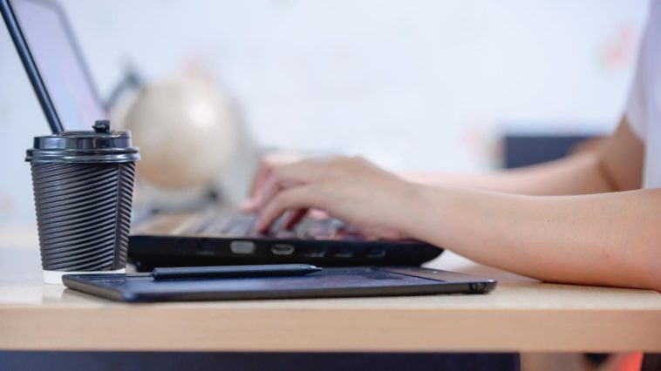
The real width of the blurred globe is roughly 158 mm.
The real-world length of the disposable coffee cup near (83, 199) comes to approximately 102 mm.
Looking through the camera, the disposable coffee cup near (83, 199) is about 893 mm away.
The object referred to as the black tablet near (285, 284) is roughly 271 mm long.
The photo places the stylus pen near (235, 271) at a depth of 869 mm.
